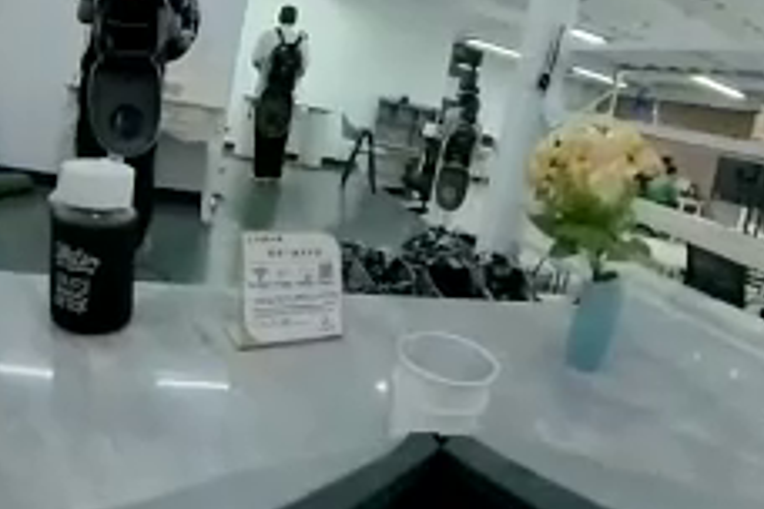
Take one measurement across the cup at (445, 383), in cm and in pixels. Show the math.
True size ≈ 6.7 cm
Opposite edges: (393, 383), (490, 383)
Size in pixels = 490 - 393 = 97 px
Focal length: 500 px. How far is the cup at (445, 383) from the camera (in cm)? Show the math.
Depth = focal length · true size / size in pixels = 500 · 6.7 / 97 = 34.5 cm
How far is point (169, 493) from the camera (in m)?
0.274
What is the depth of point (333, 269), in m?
0.549
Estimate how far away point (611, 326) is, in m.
0.588
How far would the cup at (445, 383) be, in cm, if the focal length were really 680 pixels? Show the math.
Depth = focal length · true size / size in pixels = 680 · 6.7 / 97 = 47.0 cm
